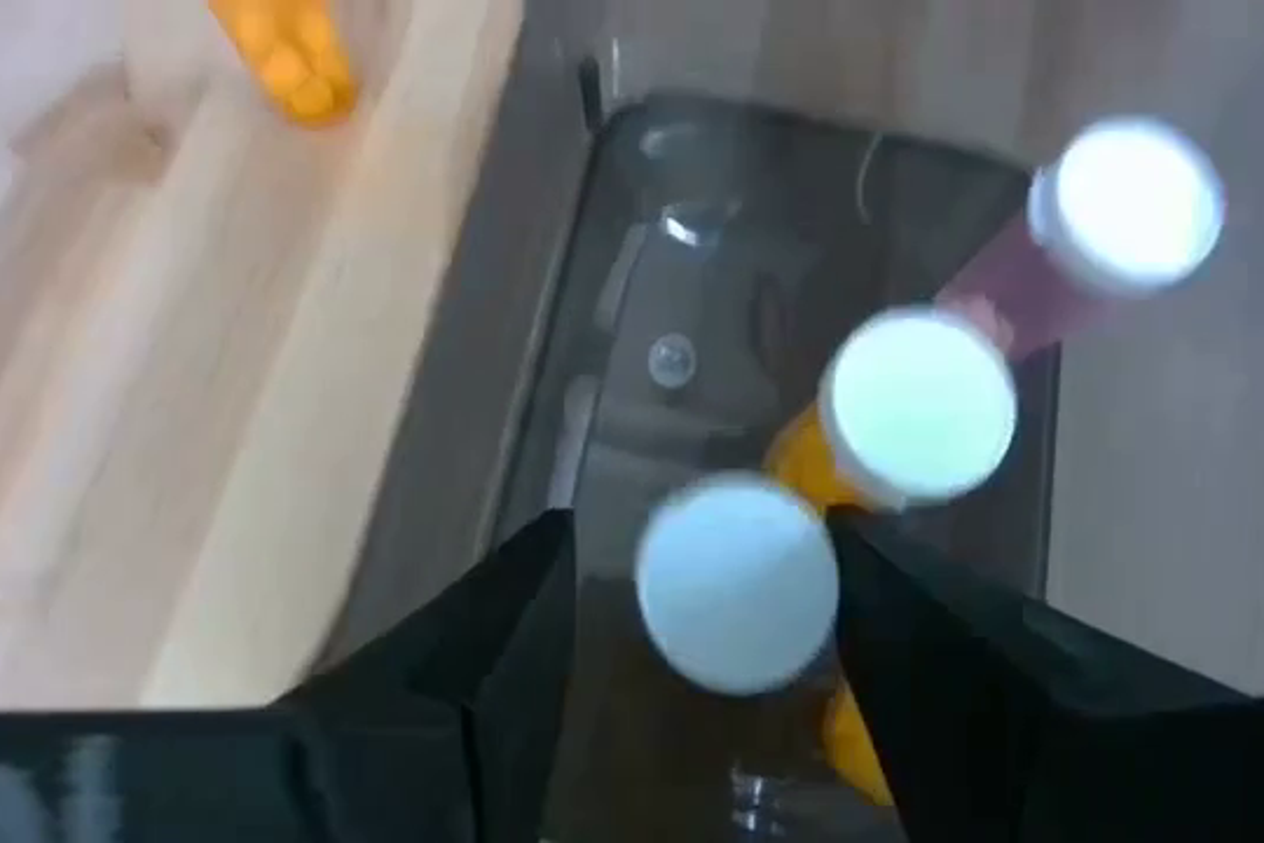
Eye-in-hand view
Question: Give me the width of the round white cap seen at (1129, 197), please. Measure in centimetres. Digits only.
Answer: 2.7

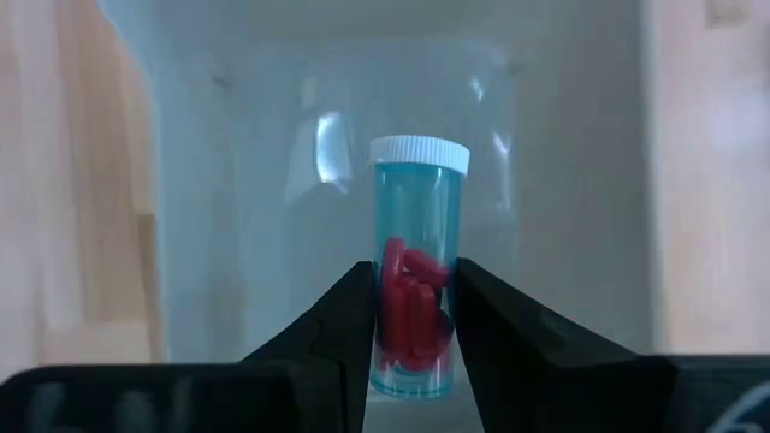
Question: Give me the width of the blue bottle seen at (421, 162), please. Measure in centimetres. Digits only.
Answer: 1.8

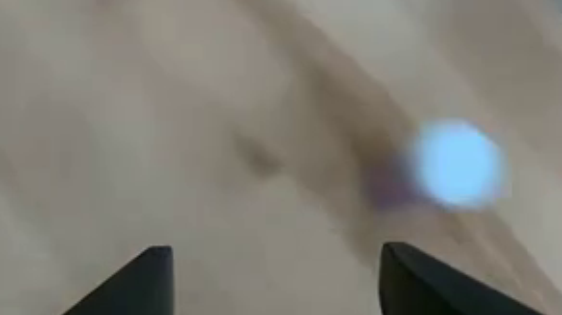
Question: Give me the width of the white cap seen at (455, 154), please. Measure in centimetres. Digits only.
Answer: 2.9

